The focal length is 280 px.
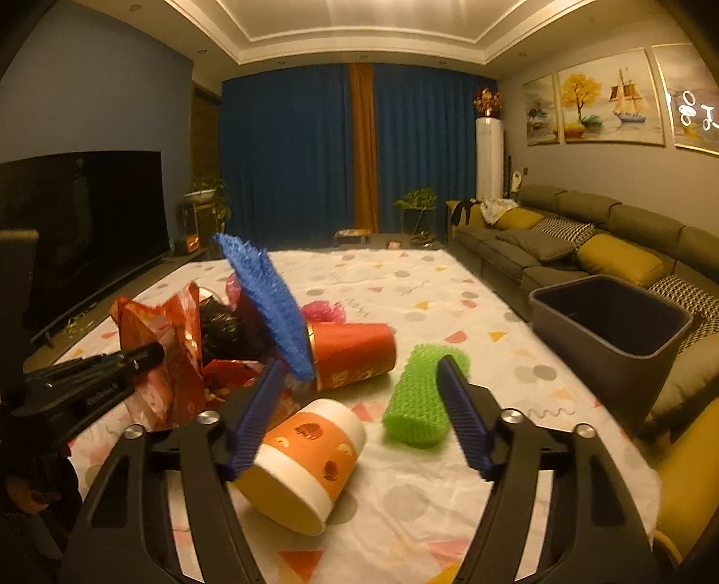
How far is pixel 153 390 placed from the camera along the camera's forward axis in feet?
0.452

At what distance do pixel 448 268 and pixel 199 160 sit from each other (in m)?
3.041

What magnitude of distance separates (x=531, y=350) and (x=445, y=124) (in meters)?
3.490

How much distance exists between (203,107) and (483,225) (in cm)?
341.7

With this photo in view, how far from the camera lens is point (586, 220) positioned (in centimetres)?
155.1

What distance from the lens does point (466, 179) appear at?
3.146 meters

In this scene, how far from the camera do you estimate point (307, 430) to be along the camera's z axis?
0.473 ft

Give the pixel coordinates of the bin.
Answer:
[611,332]

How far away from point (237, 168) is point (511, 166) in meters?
3.421

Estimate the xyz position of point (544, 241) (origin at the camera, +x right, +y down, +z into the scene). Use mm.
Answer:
(1305, -369, 1605)

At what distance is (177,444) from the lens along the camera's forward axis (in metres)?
0.062

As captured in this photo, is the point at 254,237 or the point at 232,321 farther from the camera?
the point at 254,237

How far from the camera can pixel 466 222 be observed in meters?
2.633

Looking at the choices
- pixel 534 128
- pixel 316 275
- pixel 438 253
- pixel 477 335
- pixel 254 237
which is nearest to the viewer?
pixel 477 335

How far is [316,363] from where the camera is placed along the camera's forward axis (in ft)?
0.742

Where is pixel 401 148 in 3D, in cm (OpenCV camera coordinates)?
(51.6, -176.0, 299.8)

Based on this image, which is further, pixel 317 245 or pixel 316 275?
pixel 317 245

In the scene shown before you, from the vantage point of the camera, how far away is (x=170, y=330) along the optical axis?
156mm

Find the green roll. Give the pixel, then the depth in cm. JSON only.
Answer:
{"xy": [422, 399], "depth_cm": 20.0}
